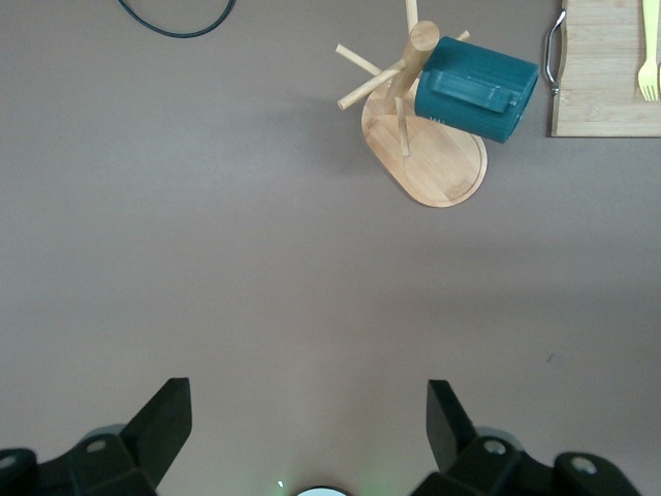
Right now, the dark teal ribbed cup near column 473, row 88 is 12.6 inches from the gripper tips.
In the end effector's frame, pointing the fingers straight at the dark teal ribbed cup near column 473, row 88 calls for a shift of 5.4 inches to the right and 7.6 inches up.
